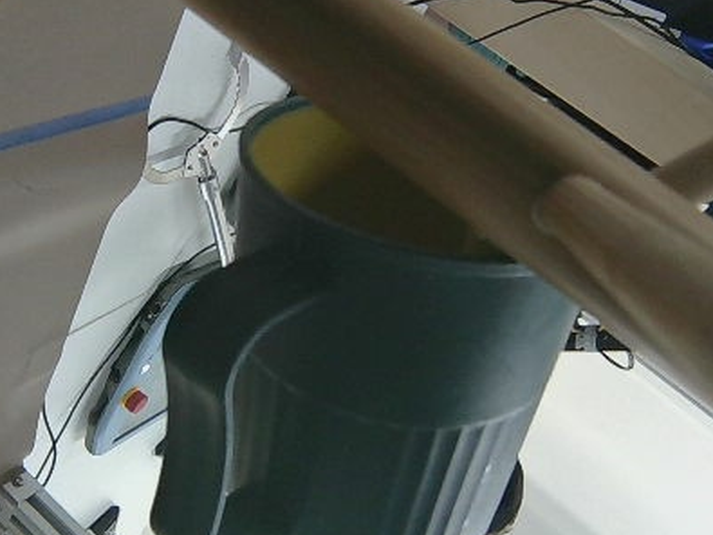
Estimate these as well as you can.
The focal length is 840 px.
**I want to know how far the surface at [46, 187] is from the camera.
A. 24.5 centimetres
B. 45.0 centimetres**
B

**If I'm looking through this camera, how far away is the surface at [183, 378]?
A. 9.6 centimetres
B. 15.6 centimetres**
B

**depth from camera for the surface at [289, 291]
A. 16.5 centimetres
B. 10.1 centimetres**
A

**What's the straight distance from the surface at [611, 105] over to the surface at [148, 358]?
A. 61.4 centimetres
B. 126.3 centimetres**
A

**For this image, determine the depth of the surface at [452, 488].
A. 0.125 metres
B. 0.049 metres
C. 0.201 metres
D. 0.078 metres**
C

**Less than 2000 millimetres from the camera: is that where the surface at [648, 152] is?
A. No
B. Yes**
B

